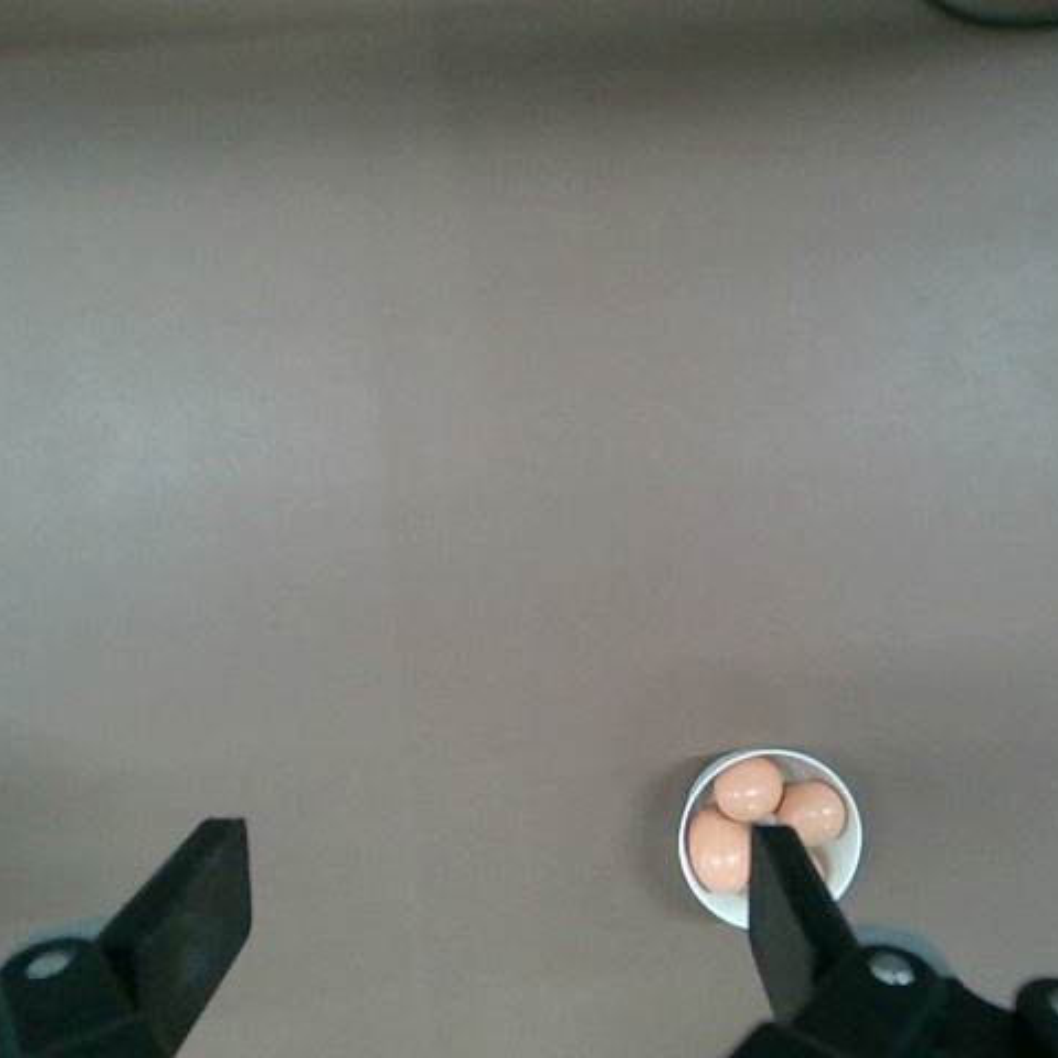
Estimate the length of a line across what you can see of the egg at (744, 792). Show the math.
True span ≈ 4.5 cm
Endpoints: (718, 806), (781, 774)
Span in the image = √((781 − 718)² + (806 − 774)²) = 71 px
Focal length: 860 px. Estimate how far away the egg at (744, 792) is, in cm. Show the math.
Depth = focal length × true span ÷ span in the image = 860 × 4.5 ÷ 71 = 54.5 cm
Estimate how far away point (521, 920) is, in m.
0.585
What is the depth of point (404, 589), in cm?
57.8
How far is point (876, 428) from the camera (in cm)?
57.9
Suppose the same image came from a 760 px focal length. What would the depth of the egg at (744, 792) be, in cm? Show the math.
Depth = focal length × true span ÷ span in the image = 760 × 4.5 ÷ 71 = 48.2 cm
